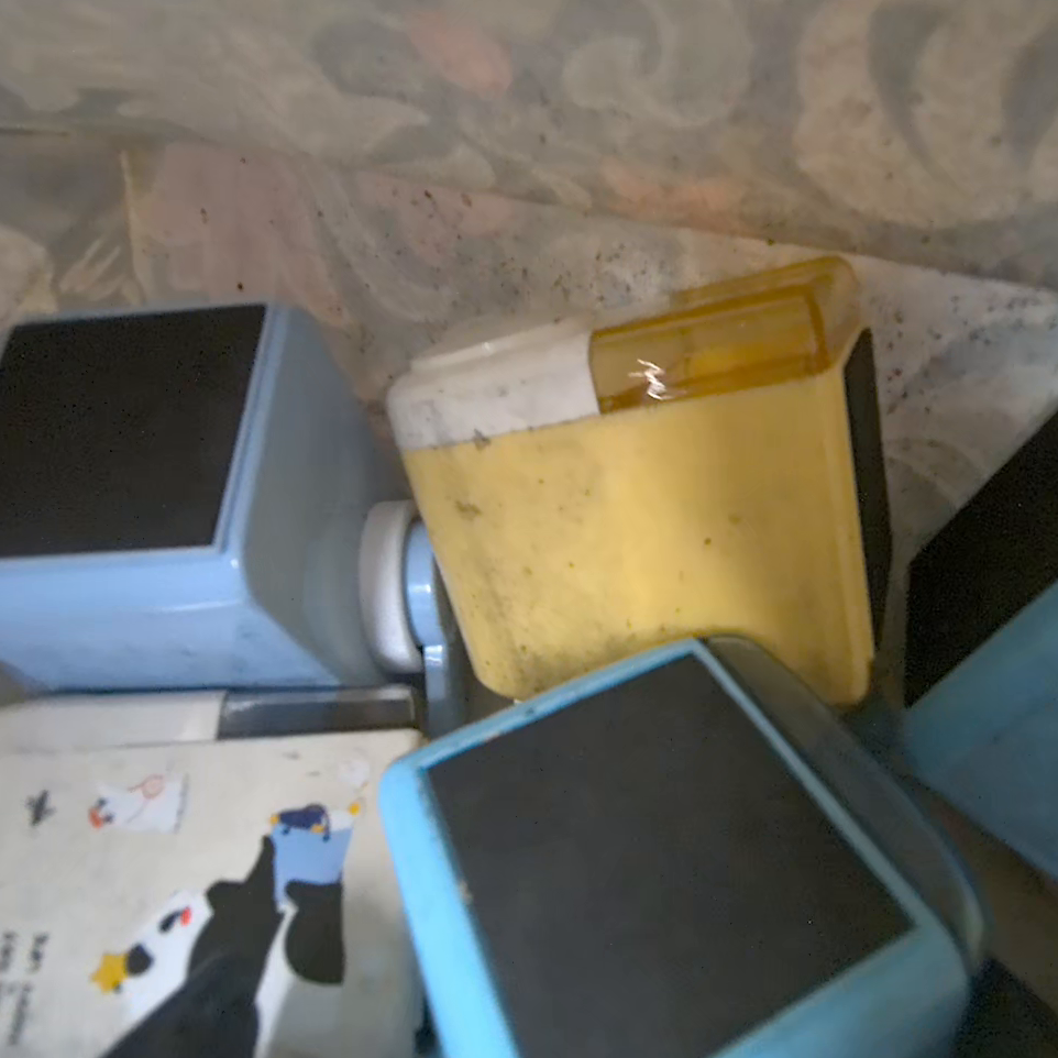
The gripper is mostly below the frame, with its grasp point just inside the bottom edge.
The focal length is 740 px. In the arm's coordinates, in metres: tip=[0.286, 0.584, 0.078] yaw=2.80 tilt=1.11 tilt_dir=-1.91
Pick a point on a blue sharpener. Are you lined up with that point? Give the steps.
Blue sharpener: at (759, 1021)
Where the gripper would land if lowered straight down: (593, 1004)
Gap right in the picture ≈ 0.016 m
Gap up in the picture ≈ -0.006 m
Picture right, in the arm's axes = (cos(yaw), sin(yaw)) = (cos(2.80), sin(2.80)) = (-0.942, 0.335)
Picture up, in the arm's axes = (-sin(yaw), cos(yaw)) = (-0.335, -0.942)
Move = gap right × picture right + gap up × picture up = 0.016 × (-0.942, 0.335) + (-0.006) × (-0.335, -0.942) = (-0.013, 0.011) m
Target = tip + move = (0.286, 0.584) + (-0.013, 0.011) = (0.273, 0.595) m
Length of the move = √((-0.013)² + 0.011²) = 0.017 m
Lined up (within 0.02 m)? 0.017 < 0.02, so yes
